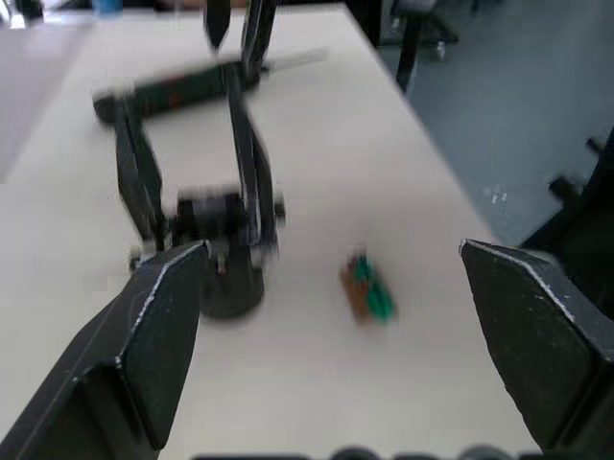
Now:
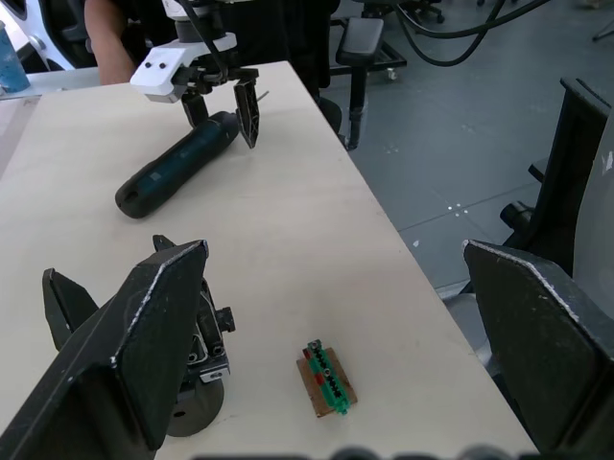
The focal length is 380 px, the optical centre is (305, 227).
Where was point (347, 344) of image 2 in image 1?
[391, 264]
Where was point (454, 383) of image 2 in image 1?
hidden
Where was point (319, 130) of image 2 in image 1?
[373, 73]
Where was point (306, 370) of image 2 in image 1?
[349, 282]
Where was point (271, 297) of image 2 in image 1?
[316, 215]
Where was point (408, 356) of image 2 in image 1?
[453, 281]
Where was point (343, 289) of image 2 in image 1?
[390, 216]
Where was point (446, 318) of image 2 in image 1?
hidden
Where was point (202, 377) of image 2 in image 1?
[252, 257]
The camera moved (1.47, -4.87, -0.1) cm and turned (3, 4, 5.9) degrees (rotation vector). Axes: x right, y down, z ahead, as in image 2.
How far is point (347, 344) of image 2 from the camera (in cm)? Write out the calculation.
Match in image 1: (391, 264)
Lens distortion: small
Without the rotation = (391, 264) rotated by (-3, -4, -5.9) degrees = (368, 276)
Shift in y = 276 - 344 = -68 px
Pixels from centre = 276 - 227 = 49 px
Depth = (focal length · move down - pixels from centre · move ahead) / shift = (380 · (-4.87) - 49 · (-0.1)) / (-68) = (-1850.6 - (-4.9)) / (-68) = -1845.7 / (-68) = 27.1 cm
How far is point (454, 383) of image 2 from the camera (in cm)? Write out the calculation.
Match in image 1: hidden, so can't triangulate
Estimated depth ≈ 24.4 cm
